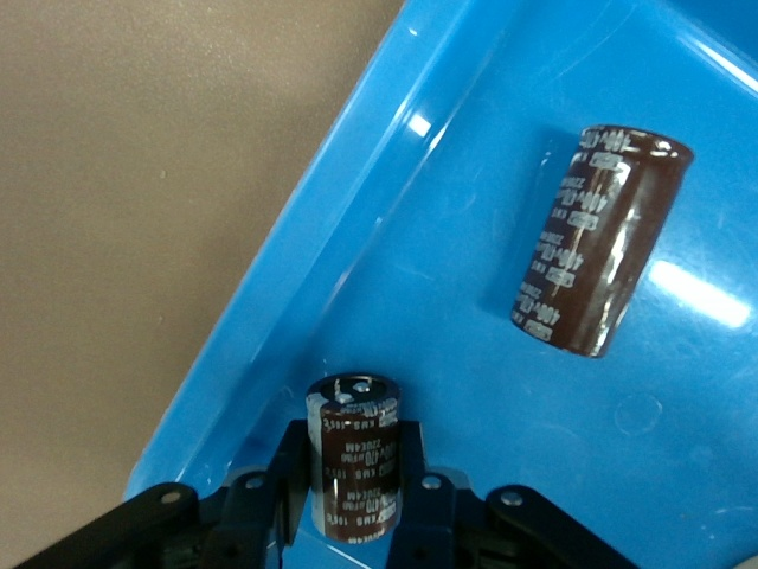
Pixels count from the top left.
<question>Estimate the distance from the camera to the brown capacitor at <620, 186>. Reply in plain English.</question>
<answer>The camera depth at the brown capacitor at <620, 186> is 0.119 metres.</answer>
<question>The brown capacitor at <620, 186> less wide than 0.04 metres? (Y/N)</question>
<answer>Y</answer>
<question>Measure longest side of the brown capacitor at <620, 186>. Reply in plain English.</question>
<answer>The longest side of the brown capacitor at <620, 186> is approximately 0.060 metres.</answer>
